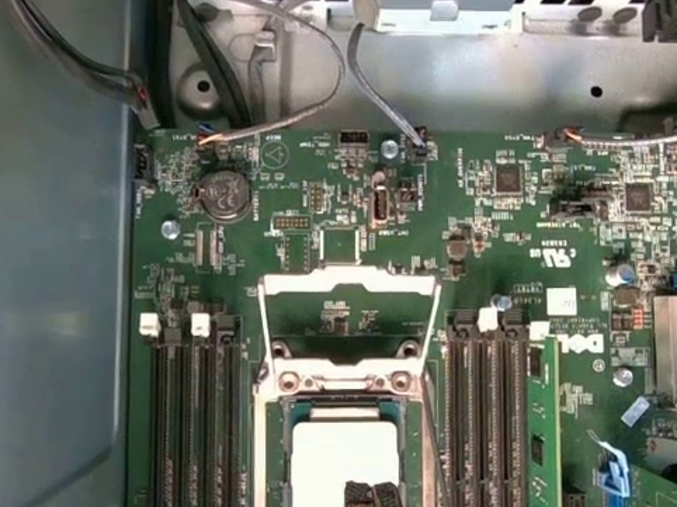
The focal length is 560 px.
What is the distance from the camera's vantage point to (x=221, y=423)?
0.230 metres

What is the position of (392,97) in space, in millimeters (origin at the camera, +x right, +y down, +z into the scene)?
(25, -73, 263)

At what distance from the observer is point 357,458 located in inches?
8.74

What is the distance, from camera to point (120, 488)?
0.225 meters

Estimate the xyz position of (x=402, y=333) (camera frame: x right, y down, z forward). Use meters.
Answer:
(0.027, 0.034, 0.237)

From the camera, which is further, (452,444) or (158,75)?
(158,75)

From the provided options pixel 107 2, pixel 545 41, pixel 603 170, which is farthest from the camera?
pixel 545 41

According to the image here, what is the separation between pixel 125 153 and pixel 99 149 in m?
0.024

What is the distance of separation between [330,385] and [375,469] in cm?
3.8

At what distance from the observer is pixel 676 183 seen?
24.6 centimetres

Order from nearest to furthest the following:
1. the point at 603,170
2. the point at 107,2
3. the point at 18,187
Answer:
1. the point at 18,187
2. the point at 107,2
3. the point at 603,170

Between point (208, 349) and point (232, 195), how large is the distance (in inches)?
2.55

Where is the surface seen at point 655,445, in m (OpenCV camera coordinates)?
(0.122, 0.074, 0.209)

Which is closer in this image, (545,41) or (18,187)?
(18,187)

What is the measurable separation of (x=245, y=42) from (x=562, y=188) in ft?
0.530

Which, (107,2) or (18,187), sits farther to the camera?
(107,2)

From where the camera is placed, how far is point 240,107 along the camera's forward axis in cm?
25.6

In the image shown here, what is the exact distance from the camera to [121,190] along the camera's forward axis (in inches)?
9.20

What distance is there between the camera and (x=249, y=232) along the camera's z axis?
0.240 m

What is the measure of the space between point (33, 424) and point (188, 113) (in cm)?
15.5

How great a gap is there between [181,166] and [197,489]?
0.448 feet

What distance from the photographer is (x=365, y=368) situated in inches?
8.85

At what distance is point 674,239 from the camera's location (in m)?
0.243
